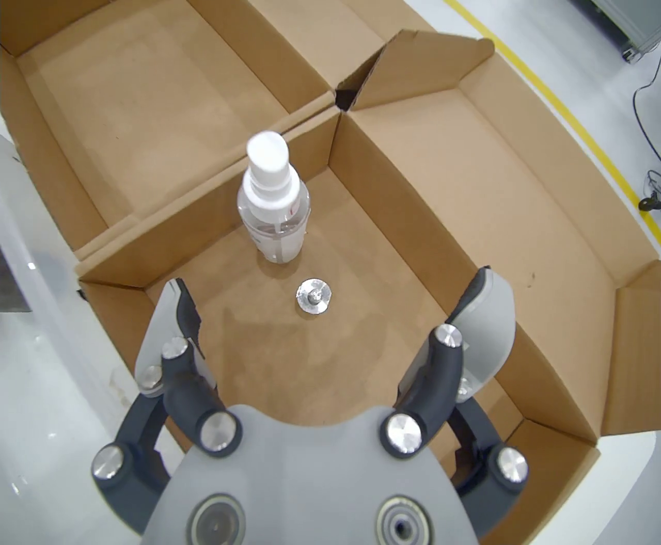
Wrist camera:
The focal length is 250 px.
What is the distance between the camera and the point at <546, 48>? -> Approx. 136.6cm.
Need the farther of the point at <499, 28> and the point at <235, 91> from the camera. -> The point at <499, 28>.
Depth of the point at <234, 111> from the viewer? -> Approx. 24.4cm.
